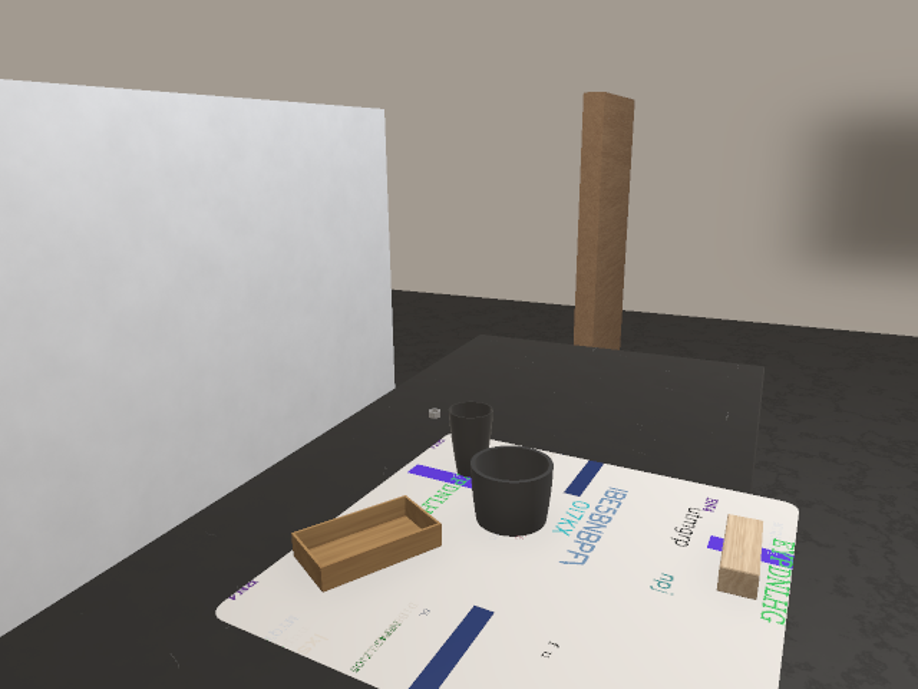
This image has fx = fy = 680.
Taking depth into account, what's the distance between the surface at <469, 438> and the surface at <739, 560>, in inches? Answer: 11.7
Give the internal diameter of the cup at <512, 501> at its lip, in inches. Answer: 2.9
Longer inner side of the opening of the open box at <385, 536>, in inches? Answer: 4.6
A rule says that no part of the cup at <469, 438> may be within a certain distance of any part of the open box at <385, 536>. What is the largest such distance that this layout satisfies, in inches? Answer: 3.9
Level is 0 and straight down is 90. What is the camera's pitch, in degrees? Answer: 16
